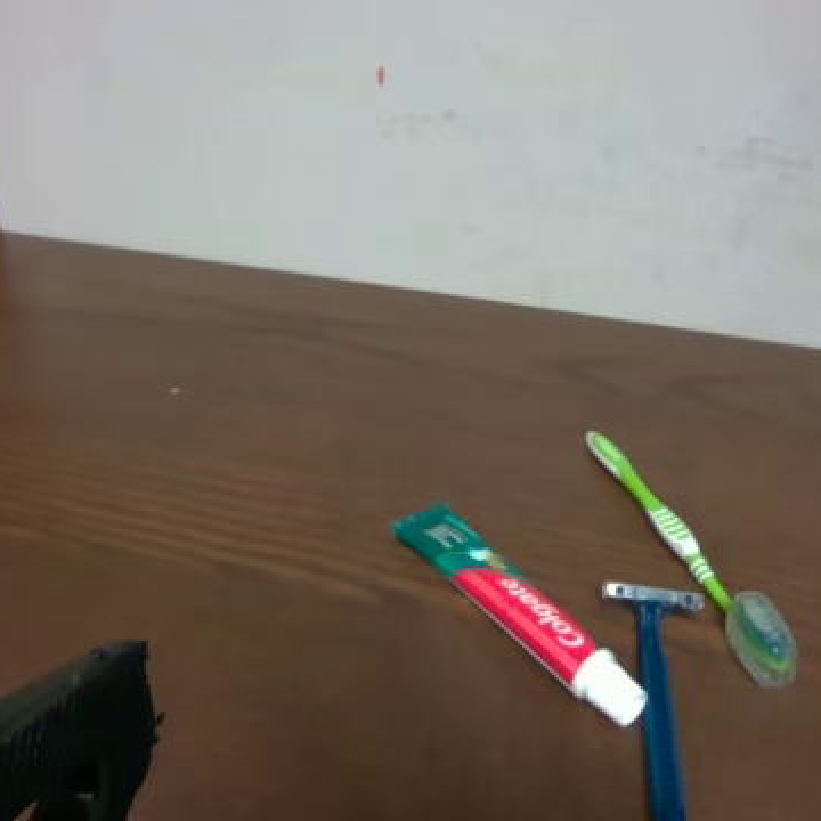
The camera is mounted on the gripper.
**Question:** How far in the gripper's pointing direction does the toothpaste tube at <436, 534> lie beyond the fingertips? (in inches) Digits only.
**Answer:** 8.6

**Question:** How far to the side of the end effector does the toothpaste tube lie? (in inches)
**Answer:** left by 1.0

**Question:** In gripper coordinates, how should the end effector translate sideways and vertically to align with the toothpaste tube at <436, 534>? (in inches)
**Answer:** left by 1.0 and down by 5.3

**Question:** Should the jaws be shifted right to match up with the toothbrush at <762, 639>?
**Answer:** yes

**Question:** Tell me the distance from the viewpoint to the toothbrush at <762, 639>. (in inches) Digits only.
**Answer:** 12.2

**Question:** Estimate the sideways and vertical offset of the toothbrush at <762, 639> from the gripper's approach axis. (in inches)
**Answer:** right by 4.5 and down by 5.9

